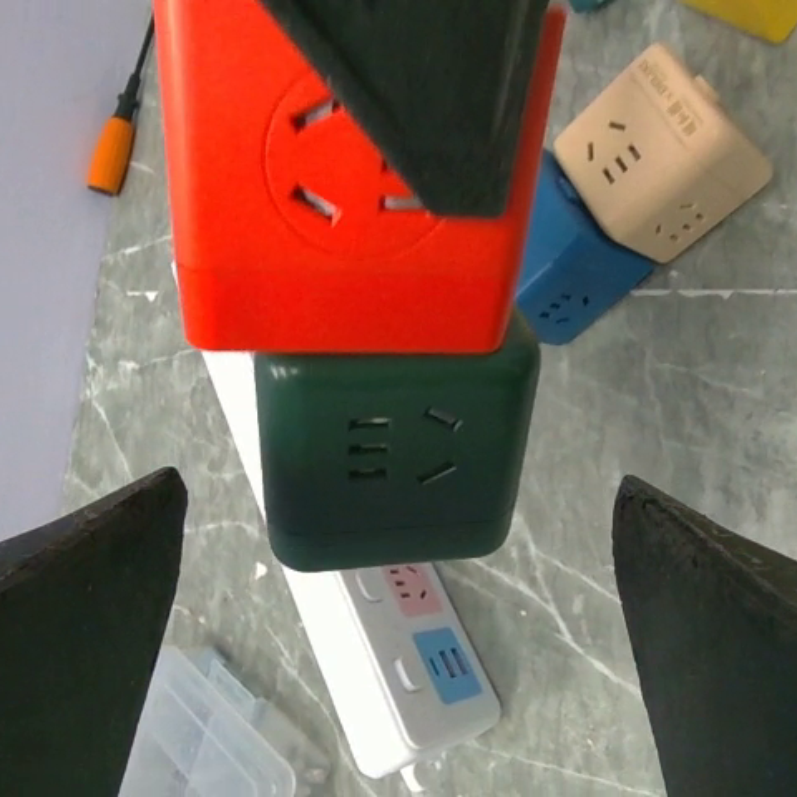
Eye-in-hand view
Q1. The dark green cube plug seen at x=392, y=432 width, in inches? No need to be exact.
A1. 2 inches.

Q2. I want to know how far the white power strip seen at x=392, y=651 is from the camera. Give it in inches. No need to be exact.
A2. 12 inches.

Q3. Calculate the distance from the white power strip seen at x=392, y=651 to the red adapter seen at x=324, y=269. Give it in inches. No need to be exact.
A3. 9 inches.

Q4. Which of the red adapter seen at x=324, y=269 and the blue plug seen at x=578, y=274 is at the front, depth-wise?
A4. The red adapter.

